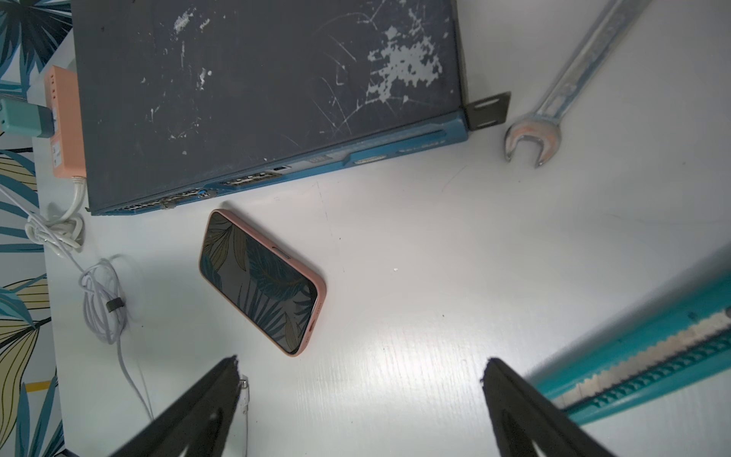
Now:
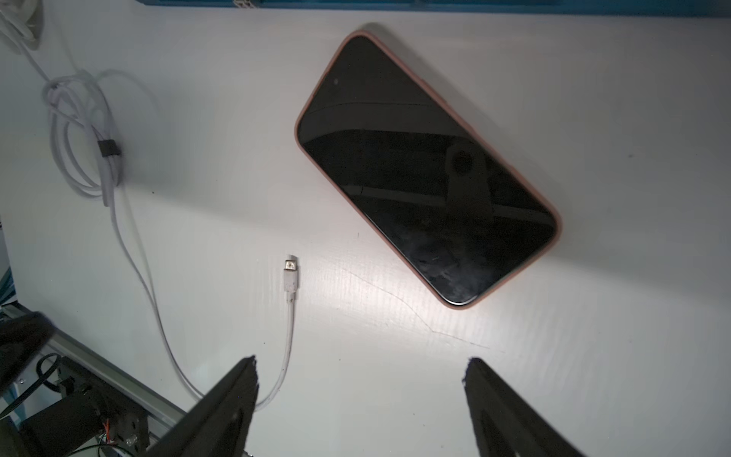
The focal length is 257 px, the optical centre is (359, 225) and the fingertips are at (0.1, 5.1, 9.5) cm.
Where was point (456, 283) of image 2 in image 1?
[290, 337]
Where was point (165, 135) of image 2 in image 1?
[146, 287]
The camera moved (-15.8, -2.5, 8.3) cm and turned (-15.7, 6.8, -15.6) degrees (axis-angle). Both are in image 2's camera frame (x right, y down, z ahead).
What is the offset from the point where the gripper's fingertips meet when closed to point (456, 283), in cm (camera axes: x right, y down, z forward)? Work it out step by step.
Match in image 1: (290, 337)
Lens distortion: small
With the camera's turn undone = (290, 337) rotated by (15.7, -6.8, 15.6) degrees = (244, 239)
Shift in x = 244 - 456 = -212 px
Pixels from centre = 244 - 359 = -115 px
Depth = (focal length * move right - pixels from centre * move ahead) / shift = (257 * (-15.8) - (-115) * 8.3) / (-212) = (-4060.6 - (-954.5)) / (-212) = -3106.1 / (-212) = 14.7 cm
Right of the camera ≈ 5.5 cm
Down from the camera ≈ 3.1 cm
From the fingertips = (right, down, depth) - fingertips = (5.5, 3.1, 14.7) - (0.1, 5.1, 9.5) = (5.4, -2.0, 5.2) cm
Would closing now pinch that exact spot? no
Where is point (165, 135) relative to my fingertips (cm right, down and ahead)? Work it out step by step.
Match in image 1: (146, 287)
Lens distortion: small
With the camera's turn undone = (146, 287) rotated by (15.7, -6.8, 15.6) degrees = (88, 148)
Shift in x = 88 - 165 = -77 px
Pixels from centre = 88 - 359 = -271 px
Depth = (focal length * move right - pixels from centre * move ahead) / shift = (257 * (-15.8) - (-271) * 8.3) / (-77) = (-4060.6 - (-2249.3)) / (-77) = -1811.3 / (-77) = 23.5 cm
Right of the camera ≈ -17.8 cm
Down from the camera ≈ -7.7 cm
From the fingertips = (right, down, depth) - fingertips = (-17.8, -7.7, 23.5) - (0.1, 5.1, 9.5) = (-17.9, -12.8, 14.0) cm
Would closing now pinch that exact spot? no
